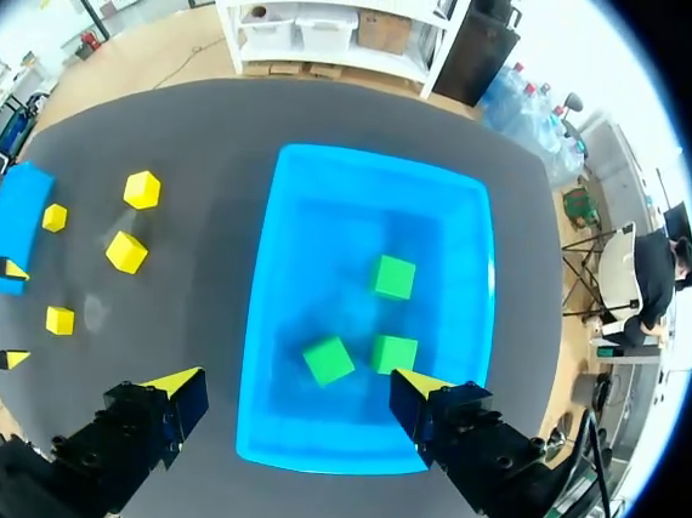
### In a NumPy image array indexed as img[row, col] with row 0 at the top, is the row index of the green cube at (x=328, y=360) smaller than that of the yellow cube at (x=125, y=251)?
no

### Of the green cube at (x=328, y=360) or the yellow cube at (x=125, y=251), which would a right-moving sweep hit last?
the green cube

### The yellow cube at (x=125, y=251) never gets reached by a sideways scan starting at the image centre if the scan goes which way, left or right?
right

